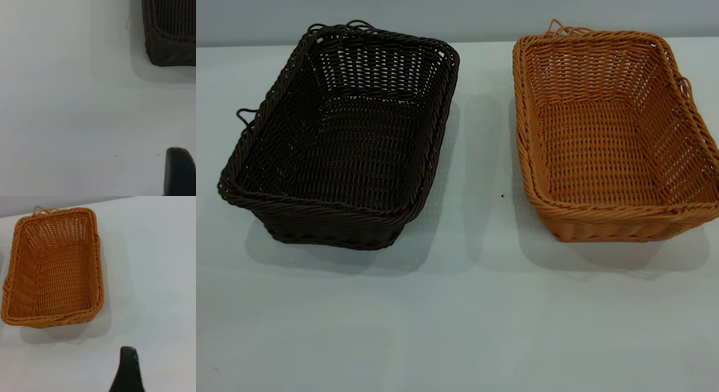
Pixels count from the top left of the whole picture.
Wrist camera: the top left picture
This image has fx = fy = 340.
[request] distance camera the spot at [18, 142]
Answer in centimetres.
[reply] Close to 48 centimetres.
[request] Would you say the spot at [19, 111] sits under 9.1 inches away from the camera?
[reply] no
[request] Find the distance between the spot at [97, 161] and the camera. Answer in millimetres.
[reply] 473 millimetres from the camera.
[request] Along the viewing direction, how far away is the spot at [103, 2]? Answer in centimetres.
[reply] Approximately 60 centimetres.
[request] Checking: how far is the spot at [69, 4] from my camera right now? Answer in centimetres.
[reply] That's 59 centimetres.
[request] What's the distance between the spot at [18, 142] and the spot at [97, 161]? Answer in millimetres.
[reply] I'd say 113 millimetres.
